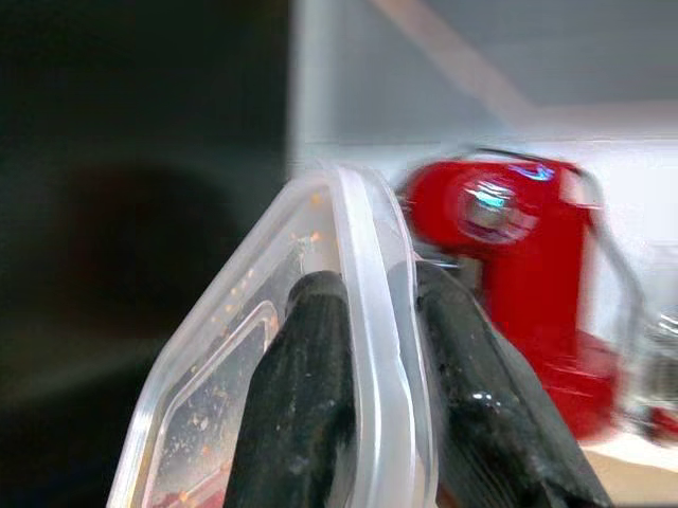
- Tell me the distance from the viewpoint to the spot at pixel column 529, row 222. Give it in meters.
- roughly 0.429 m
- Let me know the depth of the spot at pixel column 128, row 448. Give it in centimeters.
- roughly 23.0 cm
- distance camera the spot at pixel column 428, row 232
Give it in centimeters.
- roughly 47.2 cm
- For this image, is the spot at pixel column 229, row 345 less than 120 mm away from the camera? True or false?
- false
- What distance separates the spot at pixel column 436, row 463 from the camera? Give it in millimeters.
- roughly 67 mm
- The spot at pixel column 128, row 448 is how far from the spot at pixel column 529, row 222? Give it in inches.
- roughly 15.3 in
